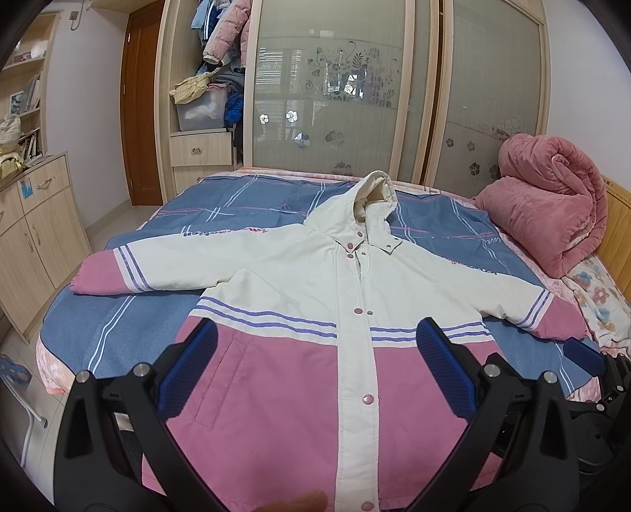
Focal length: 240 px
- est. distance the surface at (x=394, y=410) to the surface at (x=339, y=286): 257 millimetres
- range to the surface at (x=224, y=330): 314 millimetres
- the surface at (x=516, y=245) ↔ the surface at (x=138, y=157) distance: 2700 millimetres
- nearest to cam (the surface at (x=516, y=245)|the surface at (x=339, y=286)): The surface at (x=339, y=286)
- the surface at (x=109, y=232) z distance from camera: 1468 millimetres
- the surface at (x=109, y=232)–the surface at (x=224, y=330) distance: 1986 millimetres
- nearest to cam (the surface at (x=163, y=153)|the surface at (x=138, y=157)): The surface at (x=163, y=153)
